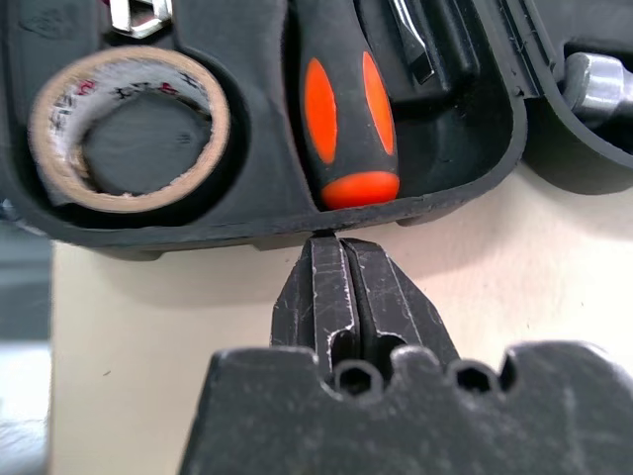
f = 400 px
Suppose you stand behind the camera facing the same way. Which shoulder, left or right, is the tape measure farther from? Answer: right
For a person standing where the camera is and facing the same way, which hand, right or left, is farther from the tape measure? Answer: right
